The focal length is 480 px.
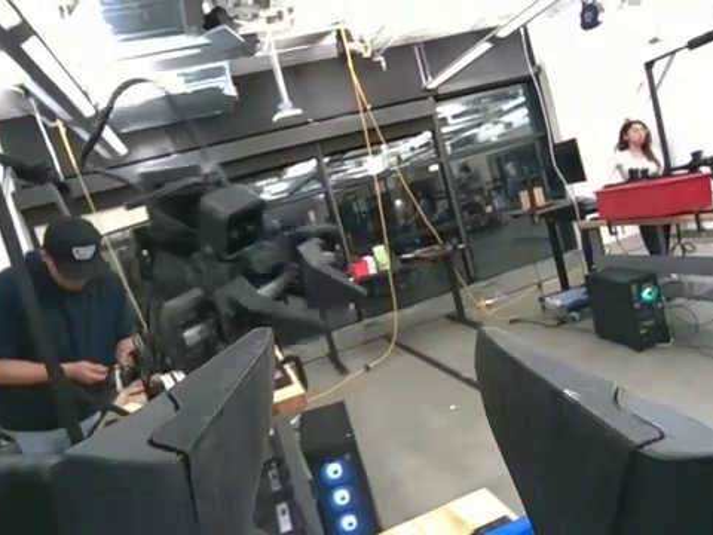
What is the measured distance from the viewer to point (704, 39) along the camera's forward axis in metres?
3.291

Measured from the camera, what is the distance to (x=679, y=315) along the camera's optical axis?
3.285m

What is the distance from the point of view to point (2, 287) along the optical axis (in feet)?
5.117

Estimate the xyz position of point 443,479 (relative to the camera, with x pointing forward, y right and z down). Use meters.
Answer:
(2.363, 0.419, 1.025)

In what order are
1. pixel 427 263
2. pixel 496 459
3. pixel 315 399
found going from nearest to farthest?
pixel 496 459
pixel 315 399
pixel 427 263

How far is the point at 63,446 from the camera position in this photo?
160.5cm

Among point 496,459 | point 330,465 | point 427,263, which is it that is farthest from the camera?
point 427,263

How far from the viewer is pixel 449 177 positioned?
17.031ft

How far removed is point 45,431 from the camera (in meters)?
1.625

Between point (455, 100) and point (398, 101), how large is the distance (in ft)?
2.020

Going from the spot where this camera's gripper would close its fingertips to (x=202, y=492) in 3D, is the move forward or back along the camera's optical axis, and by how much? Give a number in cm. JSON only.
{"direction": "back", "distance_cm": 5.0}

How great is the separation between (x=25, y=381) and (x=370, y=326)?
144.19 inches

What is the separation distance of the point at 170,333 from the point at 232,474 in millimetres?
284

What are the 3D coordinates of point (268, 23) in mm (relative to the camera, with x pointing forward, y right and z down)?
(3368, -626, -1727)

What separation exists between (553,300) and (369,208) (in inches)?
79.50

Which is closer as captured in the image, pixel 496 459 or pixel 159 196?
pixel 159 196

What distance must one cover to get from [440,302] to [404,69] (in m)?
2.488

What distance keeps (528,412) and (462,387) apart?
3445 mm

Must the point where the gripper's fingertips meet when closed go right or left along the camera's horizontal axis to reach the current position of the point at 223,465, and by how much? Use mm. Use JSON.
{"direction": "left", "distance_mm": 25}

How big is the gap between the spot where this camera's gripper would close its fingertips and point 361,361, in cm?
438.0

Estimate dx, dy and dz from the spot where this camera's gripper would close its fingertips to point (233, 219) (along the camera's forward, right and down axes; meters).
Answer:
(0.275, -0.105, -0.056)

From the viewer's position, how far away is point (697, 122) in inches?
142.20

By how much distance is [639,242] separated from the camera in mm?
3577

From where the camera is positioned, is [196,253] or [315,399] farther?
[315,399]

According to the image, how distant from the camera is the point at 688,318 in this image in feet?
10.795

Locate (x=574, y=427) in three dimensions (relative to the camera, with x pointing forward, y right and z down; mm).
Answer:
(73, 32, 24)

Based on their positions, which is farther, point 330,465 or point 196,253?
point 330,465
